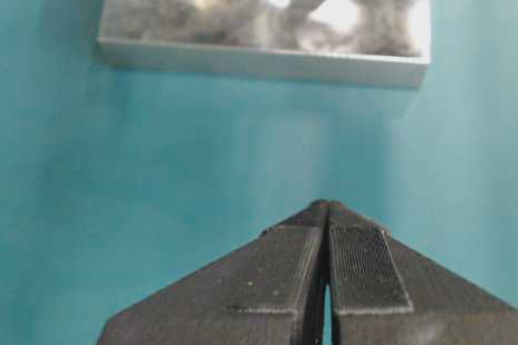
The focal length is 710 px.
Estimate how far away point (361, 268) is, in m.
0.10
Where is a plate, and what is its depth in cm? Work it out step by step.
Location: (267, 36)
Opposite edges: (104, 8), (430, 8)
Span in pixels = 430 - 104 = 326 px
Real span ≈ 14.9 cm
Distance = focal length * real span / span in pixels = 710 * 14.9 / 326 = 32.5 cm
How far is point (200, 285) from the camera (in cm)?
9.7
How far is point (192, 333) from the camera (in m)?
0.08
